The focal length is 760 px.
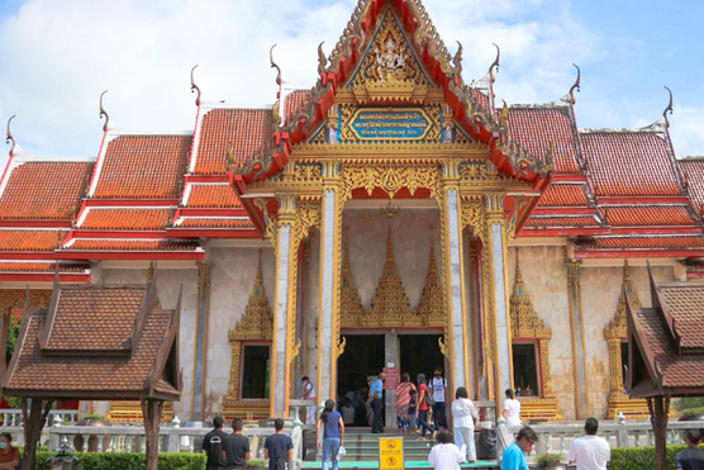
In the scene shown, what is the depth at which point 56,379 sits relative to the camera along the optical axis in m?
8.00

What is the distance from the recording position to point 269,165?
12446 millimetres

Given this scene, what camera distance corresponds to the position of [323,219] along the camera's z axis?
1256 cm

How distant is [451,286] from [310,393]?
115 inches

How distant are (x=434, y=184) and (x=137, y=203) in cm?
749

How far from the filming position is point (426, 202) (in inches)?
583

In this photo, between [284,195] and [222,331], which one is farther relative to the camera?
[222,331]

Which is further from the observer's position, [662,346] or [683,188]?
[683,188]

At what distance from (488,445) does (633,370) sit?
2880 mm

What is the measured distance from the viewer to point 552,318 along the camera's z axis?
15655mm

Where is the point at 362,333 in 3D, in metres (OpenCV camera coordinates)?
(0.21, 1.94, 15.02)

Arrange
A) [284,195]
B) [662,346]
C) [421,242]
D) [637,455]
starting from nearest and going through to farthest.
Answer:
[662,346], [637,455], [284,195], [421,242]

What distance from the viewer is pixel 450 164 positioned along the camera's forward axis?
12.7 metres

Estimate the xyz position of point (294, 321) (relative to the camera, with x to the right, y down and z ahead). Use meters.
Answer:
(-0.90, 1.35, 12.00)

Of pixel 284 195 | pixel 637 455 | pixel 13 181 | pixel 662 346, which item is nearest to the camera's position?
pixel 662 346

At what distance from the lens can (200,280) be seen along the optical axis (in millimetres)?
15719

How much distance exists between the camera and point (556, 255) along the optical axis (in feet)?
52.5

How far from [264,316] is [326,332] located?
3.82 m

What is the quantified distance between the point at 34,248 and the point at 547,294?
10.9m

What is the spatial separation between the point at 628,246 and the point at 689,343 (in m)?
8.12

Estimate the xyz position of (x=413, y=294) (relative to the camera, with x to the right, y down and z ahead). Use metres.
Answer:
(1.23, 1.19, 15.18)

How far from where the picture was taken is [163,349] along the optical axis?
8270mm
